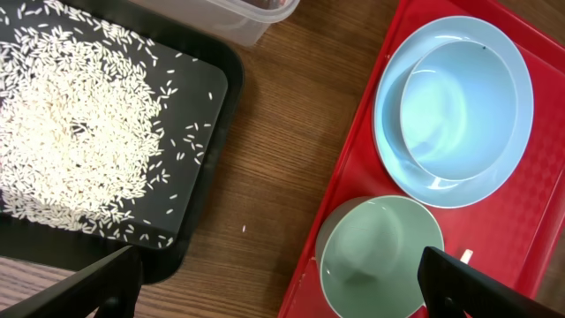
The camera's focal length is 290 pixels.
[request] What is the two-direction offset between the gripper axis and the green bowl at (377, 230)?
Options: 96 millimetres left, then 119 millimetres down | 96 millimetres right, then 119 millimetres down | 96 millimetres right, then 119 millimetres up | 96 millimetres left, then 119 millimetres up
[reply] 96 millimetres right, then 119 millimetres down
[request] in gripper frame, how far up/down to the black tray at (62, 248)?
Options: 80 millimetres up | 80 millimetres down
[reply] 80 millimetres down
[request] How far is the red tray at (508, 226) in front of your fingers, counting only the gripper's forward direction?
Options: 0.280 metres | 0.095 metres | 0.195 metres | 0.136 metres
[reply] 0.195 metres
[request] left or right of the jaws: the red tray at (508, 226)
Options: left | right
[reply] right
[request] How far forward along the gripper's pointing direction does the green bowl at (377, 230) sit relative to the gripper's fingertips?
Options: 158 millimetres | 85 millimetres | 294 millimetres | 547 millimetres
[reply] 158 millimetres
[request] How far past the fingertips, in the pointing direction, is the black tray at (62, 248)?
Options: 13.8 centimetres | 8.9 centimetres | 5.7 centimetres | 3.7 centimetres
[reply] 8.9 centimetres
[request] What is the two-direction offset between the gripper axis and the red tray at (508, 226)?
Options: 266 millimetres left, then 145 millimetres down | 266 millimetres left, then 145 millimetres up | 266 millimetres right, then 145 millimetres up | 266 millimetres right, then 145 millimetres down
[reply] 266 millimetres right, then 145 millimetres down
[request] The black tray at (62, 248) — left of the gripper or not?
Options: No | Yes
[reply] Yes
